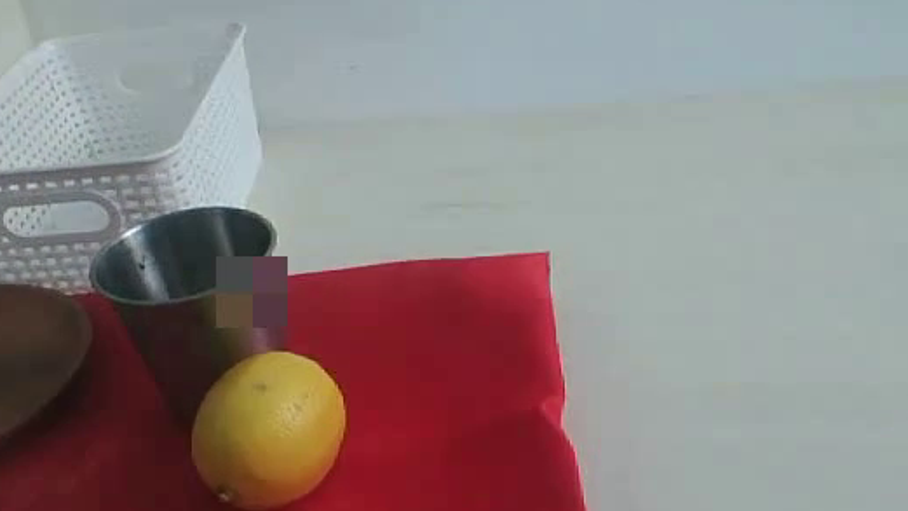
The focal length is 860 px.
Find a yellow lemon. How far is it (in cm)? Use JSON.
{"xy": [271, 421], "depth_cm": 32.1}
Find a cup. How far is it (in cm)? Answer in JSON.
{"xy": [157, 276], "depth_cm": 39.7}
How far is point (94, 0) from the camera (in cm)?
61.1
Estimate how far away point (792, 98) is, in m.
0.62
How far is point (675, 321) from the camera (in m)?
0.43
